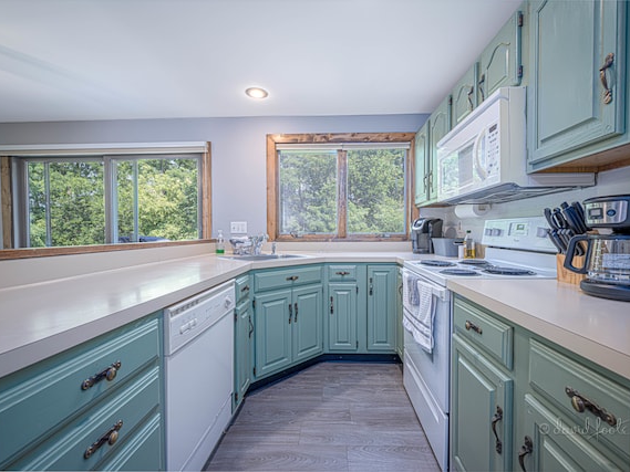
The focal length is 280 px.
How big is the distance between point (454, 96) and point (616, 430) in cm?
202

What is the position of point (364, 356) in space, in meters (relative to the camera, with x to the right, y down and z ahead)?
(0.42, 1.01, 2.35)

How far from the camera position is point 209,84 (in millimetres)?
2246

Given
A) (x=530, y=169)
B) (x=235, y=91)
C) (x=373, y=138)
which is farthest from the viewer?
(x=373, y=138)

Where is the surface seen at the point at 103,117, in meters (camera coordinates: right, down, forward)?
(-2.09, -1.17, 2.88)

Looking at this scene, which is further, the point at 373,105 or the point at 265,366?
the point at 373,105

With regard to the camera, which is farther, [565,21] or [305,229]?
[305,229]

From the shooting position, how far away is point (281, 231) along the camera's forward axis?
2903 millimetres

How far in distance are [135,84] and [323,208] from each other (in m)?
1.86

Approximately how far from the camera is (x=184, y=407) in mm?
1088

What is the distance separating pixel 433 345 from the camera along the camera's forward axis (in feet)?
4.51

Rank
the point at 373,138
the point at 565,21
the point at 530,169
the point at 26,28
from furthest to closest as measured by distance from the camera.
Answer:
the point at 373,138
the point at 26,28
the point at 530,169
the point at 565,21

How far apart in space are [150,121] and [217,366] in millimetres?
2630

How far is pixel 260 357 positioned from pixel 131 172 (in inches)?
93.0

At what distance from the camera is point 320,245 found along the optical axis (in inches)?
112

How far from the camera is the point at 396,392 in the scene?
1.90 m

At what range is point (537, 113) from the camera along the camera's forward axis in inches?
45.3

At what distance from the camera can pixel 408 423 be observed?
159cm

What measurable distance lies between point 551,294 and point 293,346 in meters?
1.64

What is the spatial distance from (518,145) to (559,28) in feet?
1.39

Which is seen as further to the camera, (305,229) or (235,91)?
(305,229)

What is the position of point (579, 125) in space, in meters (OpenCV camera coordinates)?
(0.90, -0.38, 0.93)

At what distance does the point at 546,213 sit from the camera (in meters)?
1.15
